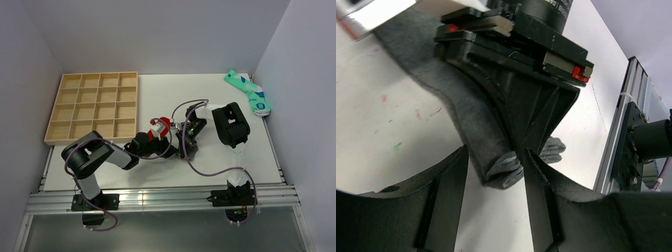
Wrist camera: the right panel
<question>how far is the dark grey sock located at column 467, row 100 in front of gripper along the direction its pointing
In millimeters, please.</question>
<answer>Still 61 mm.</answer>
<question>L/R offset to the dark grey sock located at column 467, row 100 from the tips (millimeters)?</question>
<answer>28 mm left, roughly.</answer>
